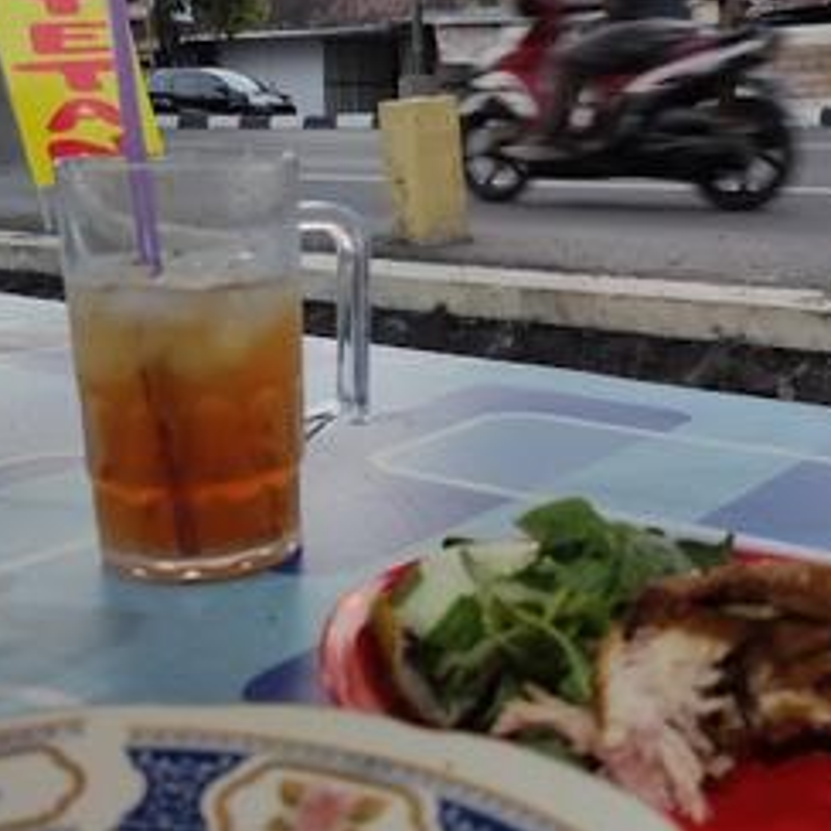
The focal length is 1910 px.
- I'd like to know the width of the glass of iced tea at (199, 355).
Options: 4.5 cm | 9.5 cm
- 9.5 cm
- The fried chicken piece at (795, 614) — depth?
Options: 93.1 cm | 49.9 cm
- 49.9 cm
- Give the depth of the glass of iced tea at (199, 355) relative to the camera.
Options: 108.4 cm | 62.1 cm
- 62.1 cm
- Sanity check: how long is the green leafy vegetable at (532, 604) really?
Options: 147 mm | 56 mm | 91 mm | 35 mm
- 91 mm
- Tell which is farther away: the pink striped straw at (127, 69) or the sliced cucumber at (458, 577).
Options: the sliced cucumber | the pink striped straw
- the pink striped straw
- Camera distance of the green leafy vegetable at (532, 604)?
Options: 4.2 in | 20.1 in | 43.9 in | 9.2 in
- 20.1 in
